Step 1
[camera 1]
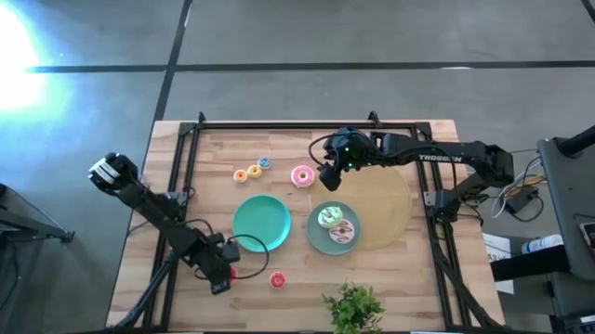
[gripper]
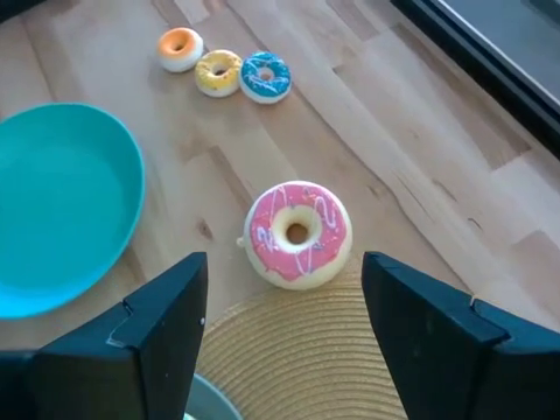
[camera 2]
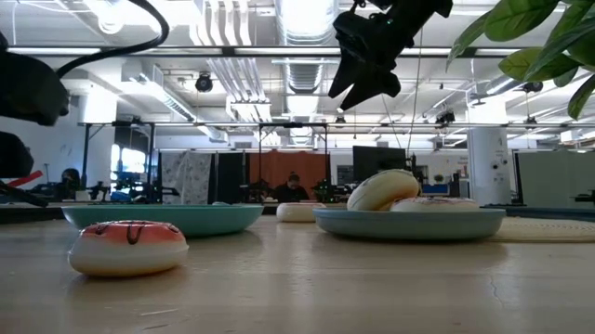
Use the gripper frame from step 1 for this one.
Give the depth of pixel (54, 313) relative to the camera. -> About 300 millimetres.
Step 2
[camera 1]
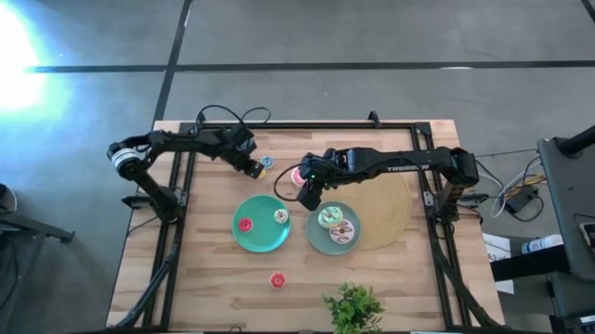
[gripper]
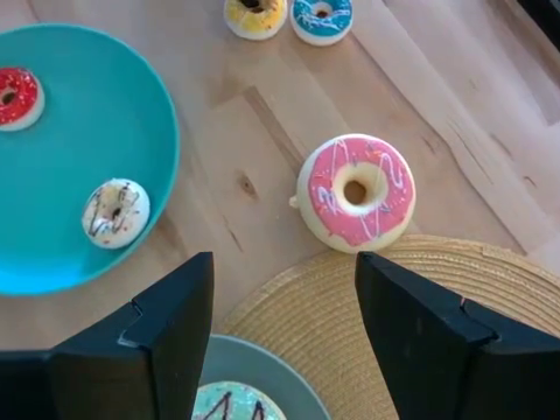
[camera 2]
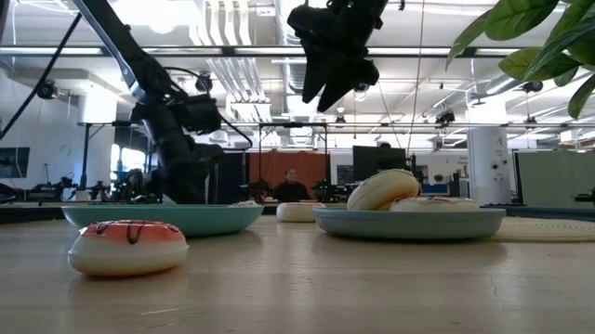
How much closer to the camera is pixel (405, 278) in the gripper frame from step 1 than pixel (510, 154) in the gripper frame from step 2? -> 215 millimetres.
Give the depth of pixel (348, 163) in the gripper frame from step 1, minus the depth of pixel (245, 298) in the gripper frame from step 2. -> 64 millimetres.
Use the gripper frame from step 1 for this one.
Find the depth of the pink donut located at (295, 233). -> About 297 millimetres.
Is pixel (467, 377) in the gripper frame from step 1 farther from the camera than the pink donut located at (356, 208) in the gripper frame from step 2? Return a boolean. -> False
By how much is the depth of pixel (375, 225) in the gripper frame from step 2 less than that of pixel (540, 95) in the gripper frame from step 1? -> 70 millimetres.
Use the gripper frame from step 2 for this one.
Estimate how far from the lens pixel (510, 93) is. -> About 314 millimetres.
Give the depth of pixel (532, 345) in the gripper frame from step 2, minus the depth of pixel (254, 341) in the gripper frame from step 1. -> -222 millimetres.
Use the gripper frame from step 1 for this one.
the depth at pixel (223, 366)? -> About 277 millimetres.
